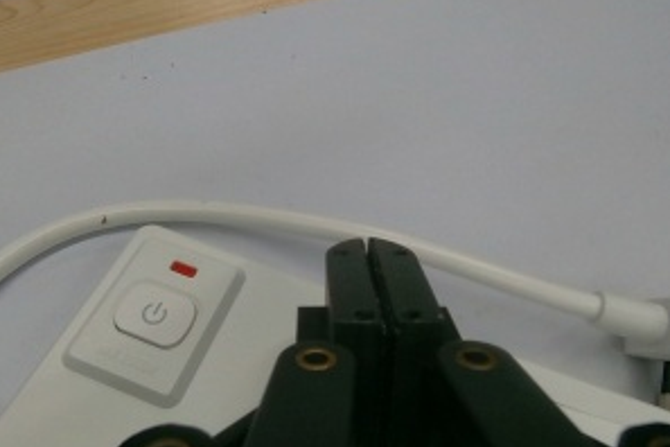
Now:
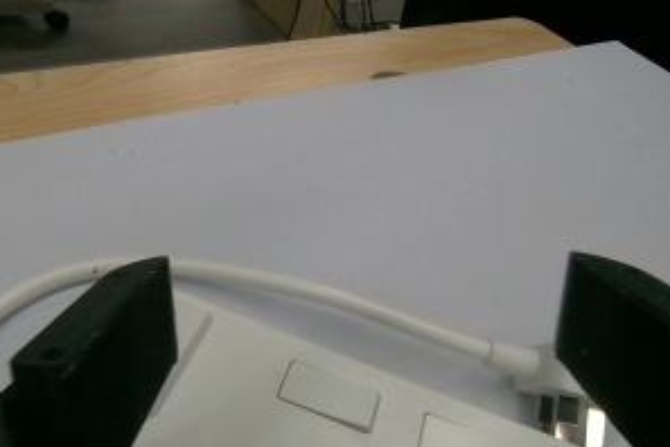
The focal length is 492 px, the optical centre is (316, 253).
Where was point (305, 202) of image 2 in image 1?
[352, 127]
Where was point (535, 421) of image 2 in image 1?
[655, 392]
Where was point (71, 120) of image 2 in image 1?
[77, 46]
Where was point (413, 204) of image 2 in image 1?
[484, 124]
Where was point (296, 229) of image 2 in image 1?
[343, 160]
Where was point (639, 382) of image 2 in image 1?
on the gripper
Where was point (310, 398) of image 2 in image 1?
hidden
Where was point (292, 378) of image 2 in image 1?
hidden
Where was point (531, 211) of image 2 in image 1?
[631, 127]
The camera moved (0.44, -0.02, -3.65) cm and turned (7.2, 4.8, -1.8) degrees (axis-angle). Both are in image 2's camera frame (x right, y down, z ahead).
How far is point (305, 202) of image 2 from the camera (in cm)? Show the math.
Same point in image 1: (352, 127)
Lens distortion: small
Without the rotation = (352, 127) rotated by (-7.2, -4.8, 1.8) degrees = (313, 192)
Parallax in y = 192 - 202 = -10 px
Pixels from centre = 192 - 253 = -61 px
Depth = (focal length * move down - pixels from centre * move ahead) / parallax = (492 * (-0.02) - (-61) * (-3.65)) / (-10) = (-9.84 - 222.65) / (-10) = -232.49 / (-10) = 23.2 cm
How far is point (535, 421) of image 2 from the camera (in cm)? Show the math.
Same point in image 1: (655, 392)
Lens distortion: small
Without the rotation = (655, 392) rotated by (-7.2, -4.8, 1.8) degrees = (605, 462)
Parallax in x = 605 - 535 = 70 px
Pixels from centre = 605 - 316 = 289 px
Depth = (focal length * move right - pixels from centre * move ahead) / parallax = (492 * 0.44 - 289 * (-3.65)) / 70 = (216.48 - (-1054.85)) / 70 = 1271.33 / 70 = 18.2 cm
